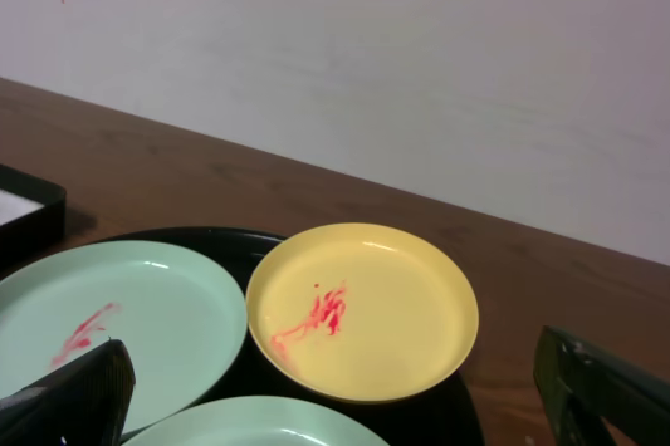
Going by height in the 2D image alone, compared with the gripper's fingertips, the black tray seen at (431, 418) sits lower.
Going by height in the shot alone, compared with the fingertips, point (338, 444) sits lower.
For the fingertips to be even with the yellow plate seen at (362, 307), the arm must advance 21.3 centimetres.
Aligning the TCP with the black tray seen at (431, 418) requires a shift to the right.
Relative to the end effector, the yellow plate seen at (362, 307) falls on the right.
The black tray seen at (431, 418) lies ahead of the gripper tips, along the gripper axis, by 12.5 centimetres.
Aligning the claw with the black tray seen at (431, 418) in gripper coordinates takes 7.6 centimetres right and 17.1 centimetres down.
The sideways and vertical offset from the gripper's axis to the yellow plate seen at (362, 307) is 3.4 centimetres right and 14.2 centimetres down.
